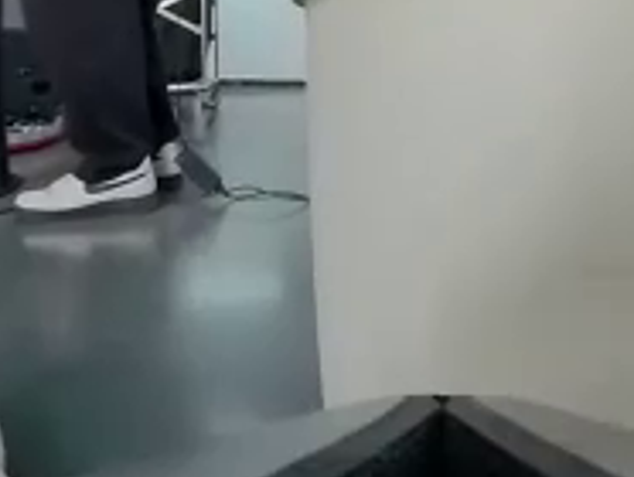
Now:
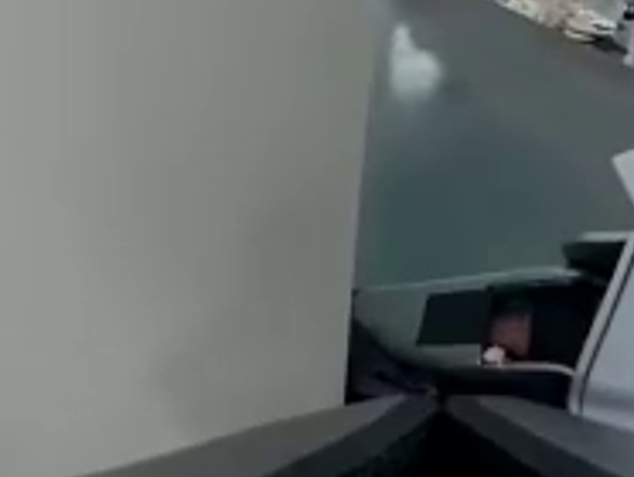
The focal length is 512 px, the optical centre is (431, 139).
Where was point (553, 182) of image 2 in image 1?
out of view
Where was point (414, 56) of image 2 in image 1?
hidden
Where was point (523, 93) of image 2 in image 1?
out of view
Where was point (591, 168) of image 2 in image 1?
out of view
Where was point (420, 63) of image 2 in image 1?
hidden
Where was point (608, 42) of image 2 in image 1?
out of view
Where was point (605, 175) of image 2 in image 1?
out of view
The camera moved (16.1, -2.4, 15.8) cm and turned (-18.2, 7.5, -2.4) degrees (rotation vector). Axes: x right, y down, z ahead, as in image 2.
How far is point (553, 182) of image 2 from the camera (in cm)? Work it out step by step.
Match in image 1: out of view, so can't triangulate
Depth by eye ≈ 64.1 cm
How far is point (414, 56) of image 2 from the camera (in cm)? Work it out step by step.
Match in image 1: hidden, so can't triangulate
Depth by eye ≈ 105.0 cm
